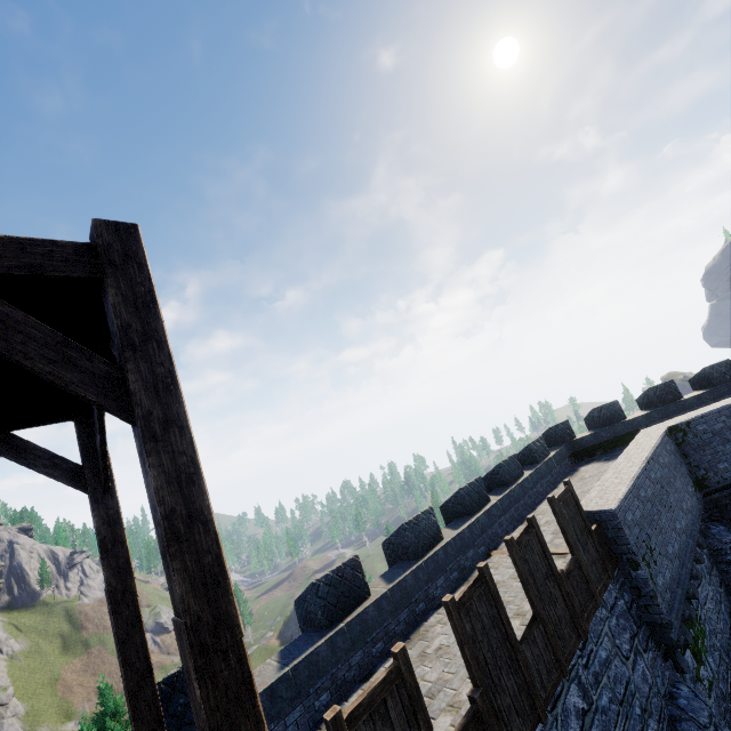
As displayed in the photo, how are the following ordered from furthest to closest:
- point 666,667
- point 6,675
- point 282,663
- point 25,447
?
point 6,675, point 666,667, point 282,663, point 25,447

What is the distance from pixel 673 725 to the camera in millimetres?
7402

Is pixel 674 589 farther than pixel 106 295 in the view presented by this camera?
Yes

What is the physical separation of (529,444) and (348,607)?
11024mm

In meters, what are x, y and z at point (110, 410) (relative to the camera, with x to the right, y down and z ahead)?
(-1.78, 0.31, 2.54)

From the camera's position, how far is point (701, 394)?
58.9 ft

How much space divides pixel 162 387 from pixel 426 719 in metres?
4.71

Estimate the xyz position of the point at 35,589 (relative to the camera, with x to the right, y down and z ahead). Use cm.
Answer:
(-6846, 4663, 7594)

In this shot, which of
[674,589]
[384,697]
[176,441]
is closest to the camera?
[176,441]

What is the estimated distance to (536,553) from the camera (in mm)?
6727

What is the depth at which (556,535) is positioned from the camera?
35.3 feet

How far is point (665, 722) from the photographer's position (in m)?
7.34

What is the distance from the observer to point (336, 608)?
26.0ft

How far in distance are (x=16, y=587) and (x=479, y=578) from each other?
10851 centimetres

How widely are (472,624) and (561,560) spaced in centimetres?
541

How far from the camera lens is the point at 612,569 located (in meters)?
8.23

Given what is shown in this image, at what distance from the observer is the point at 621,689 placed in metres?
6.86

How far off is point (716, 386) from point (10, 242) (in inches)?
996

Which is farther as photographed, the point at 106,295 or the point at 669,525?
the point at 669,525

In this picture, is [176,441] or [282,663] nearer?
[176,441]

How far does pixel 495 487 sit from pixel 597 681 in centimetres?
779

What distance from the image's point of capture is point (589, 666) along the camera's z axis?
6.53 metres

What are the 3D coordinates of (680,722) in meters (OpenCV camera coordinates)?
(6.36, 7.21, 7.38)
